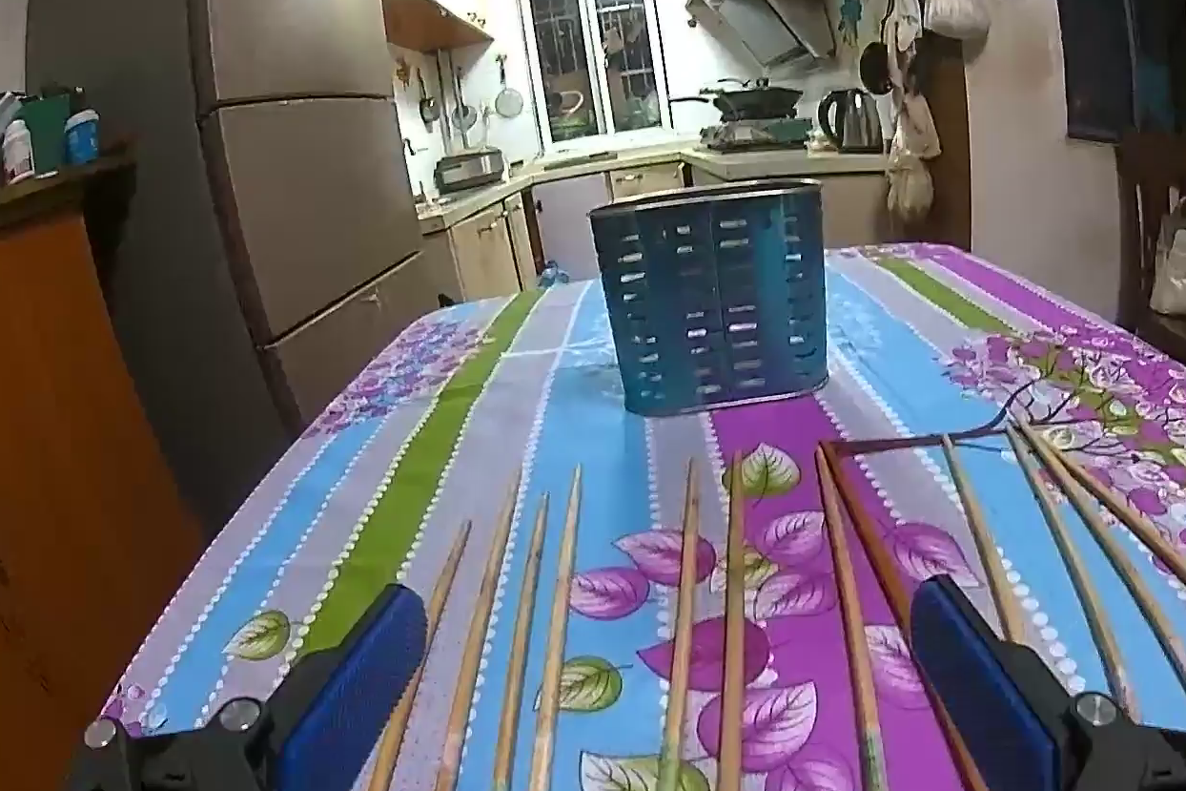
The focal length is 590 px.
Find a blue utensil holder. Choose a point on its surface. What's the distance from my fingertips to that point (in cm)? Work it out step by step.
Where the fingertips would meet: at (666, 580), depth ≈ 13.1 cm
Blue utensil holder: at (710, 277), depth ≈ 35.1 cm
Ahead = object depth - fingertip depth = 35.1 - 13.1 = 22.0 cm
Right of the fingertips ≈ 2.7 cm
Down from the fingertips ≈ -12.7 cm
Straight-line distance = √(ahead² + right² + down²) = √(22.0² + 2.7² + (-12.7)²) = 25.5 cm
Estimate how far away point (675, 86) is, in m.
2.983
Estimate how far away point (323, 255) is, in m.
0.777
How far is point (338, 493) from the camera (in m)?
0.364
